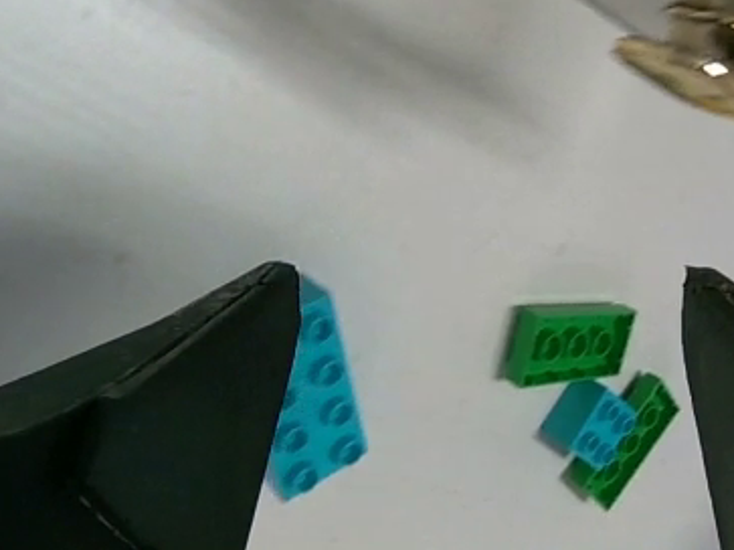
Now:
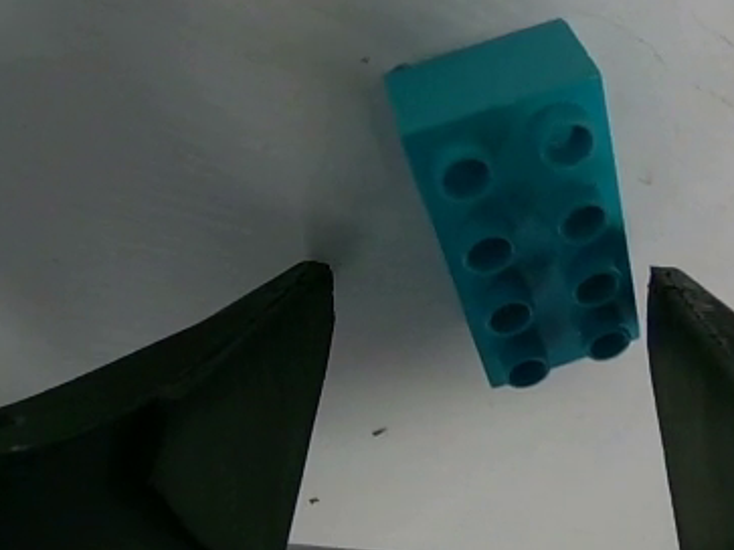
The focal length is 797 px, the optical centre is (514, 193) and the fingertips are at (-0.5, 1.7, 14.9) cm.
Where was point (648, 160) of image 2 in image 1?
[358, 347]
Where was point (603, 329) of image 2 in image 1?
[348, 442]
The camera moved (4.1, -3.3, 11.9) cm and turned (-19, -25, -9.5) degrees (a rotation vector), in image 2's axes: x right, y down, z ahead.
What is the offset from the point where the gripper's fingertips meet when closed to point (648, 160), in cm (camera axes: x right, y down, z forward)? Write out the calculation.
Same point in image 1: (358, 347)
Lens distortion: small
Without the rotation = (358, 347) rotated by (19, 25, 9.5) degrees = (712, 79)
Parallax in y = 79 - 160 = -81 px
Pixels from centre = 79 - 193 = -114 px
Depth = (focal length * move down - pixels from centre * move ahead) / parallax = (797 * (-3.3) - (-114) * 11.9) / (-81) = (-2630.1 - (-1356.6)) / (-81) = -1273.5 / (-81) = 15.7 cm
Right of the camera = (x - centre x) * depth / focal length = (648 - 514) * 15.7 / 797 = 2.6 cm
Down from the camera = (y - centre y) * depth / focal length = (160 - 193) * 15.7 / 797 = -0.7 cm
Offset = (right, down, depth) - fingertips = (2.6, -0.7, 15.7) - (-0.5, 1.7, 14.9) = (3.1, -2.4, 0.8) cm
Between the fingers? no
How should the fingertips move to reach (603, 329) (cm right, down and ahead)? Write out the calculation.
Same point in image 1: (348, 442)
Lens distortion: small
Without the rotation = (348, 442) rotated by (19, 25, 9.5) degrees = (687, 167)
Parallax in y = 167 - 329 = -162 px
Pixels from centre = 167 - 193 = -26 px
Depth = (focal length * move down - pixels from centre * move ahead) / parallax = (797 * (-3.3) - (-26) * 11.9) / (-162) = (-2630.1 - (-309.4)) / (-162) = -2320.7 / (-162) = 14.3 cm
Right of the camera = (x - centre x) * depth / focal length = (603 - 514) * 14.3 / 797 = 1.6 cm
Down from the camera = (y - centre y) * depth / focal length = (329 - 193) * 14.3 / 797 = 2.4 cm
Offset = (right, down, depth) - fingertips = (1.6, 2.4, 14.3) - (-0.5, 1.7, 14.9) = (2.1, 0.7, -0.6) cm
Between the fingers? maybe
